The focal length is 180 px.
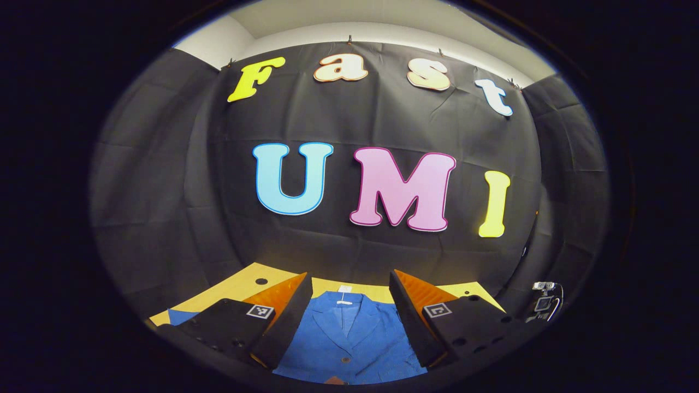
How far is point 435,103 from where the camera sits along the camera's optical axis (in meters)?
0.530

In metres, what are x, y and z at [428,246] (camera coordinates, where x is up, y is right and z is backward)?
(-0.203, 0.307, -0.610)

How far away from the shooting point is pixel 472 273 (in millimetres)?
543

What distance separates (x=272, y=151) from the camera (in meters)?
0.634

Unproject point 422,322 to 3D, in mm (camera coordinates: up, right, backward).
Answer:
(-70, 37, -62)

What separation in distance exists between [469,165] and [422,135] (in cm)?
22.6

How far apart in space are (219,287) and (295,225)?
45.9cm

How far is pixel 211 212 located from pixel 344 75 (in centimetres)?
99.2

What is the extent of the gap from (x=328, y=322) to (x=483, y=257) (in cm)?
63.9

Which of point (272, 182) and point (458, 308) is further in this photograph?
point (272, 182)

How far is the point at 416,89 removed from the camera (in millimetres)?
527

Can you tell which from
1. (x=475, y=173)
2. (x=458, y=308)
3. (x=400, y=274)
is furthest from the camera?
(x=475, y=173)

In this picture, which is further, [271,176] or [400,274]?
[271,176]

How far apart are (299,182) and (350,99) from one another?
42.1cm

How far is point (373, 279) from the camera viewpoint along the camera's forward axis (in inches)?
26.45

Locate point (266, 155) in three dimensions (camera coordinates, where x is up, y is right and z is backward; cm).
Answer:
(21.1, -34.0, -63.9)

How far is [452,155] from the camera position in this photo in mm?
552

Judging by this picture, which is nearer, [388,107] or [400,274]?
[400,274]

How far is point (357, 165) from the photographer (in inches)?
23.95

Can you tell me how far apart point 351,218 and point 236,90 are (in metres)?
0.964

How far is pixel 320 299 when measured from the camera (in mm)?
519

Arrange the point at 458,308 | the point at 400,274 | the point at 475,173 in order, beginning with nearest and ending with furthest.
the point at 458,308
the point at 400,274
the point at 475,173

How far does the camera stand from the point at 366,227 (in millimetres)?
638
